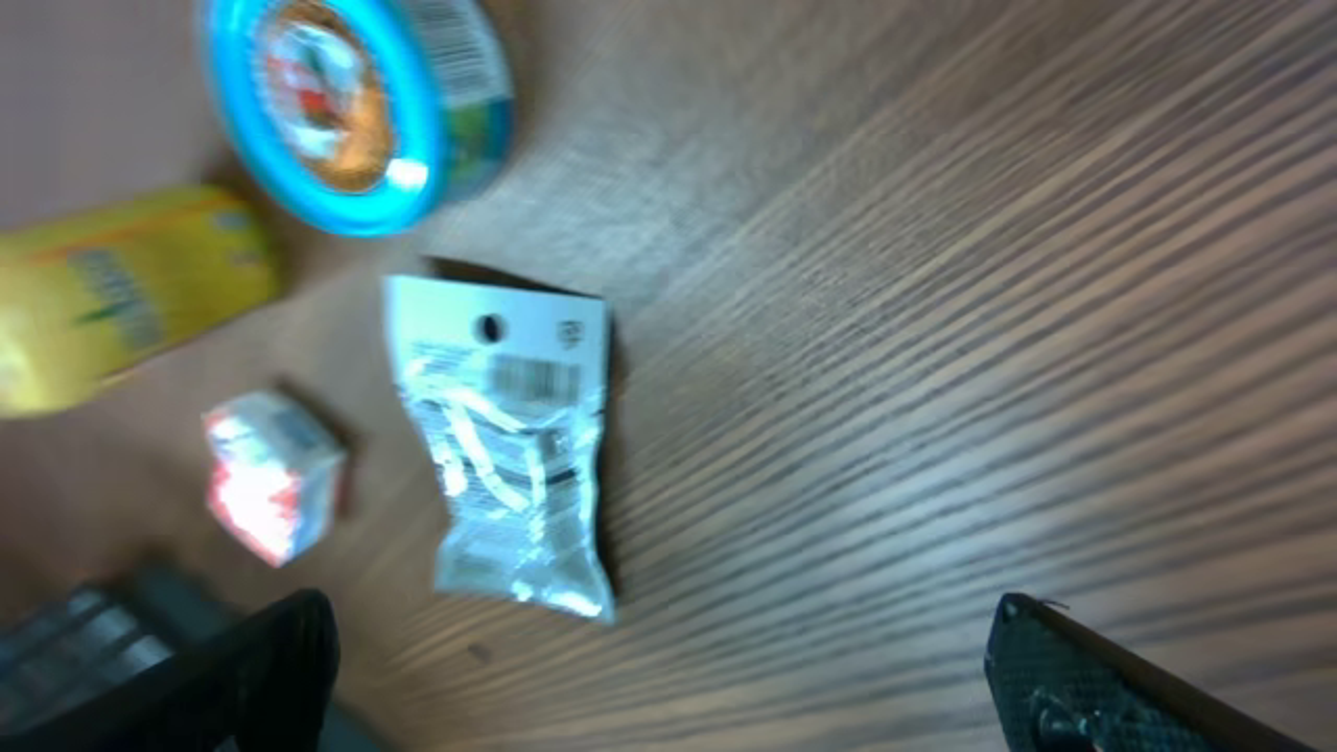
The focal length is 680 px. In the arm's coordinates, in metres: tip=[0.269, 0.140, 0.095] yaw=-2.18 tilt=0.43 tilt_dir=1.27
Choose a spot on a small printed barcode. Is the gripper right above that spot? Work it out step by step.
Small printed barcode: pixel (535, 377)
Going straight down, the gripper lands at: (829, 308)
Gap right in the picture ≈ -0.087 m
Gap up in the picture ≈ -0.036 m
Picture right, in the arm's axes = (cos(yaw), sin(yaw)) = (cos(-2.18), sin(-2.18)) = (-0.572, -0.820)
Picture up, in the arm's axes = (-sin(yaw), cos(yaw)) = (0.820, -0.572)
Move = gap right · picture right + gap up · picture up = -0.087 · (-0.572, -0.820) + (-0.036) · (0.820, -0.572) = (0.020, 0.092) m
Target = tip + move = (0.269, 0.140) + (0.020, 0.092) = (0.289, 0.232) m
Length of the move = √(0.020² + 0.092²) = 0.094 m
Lined up (within 0.02 m)? 0.094 ≥ 0.02, so no
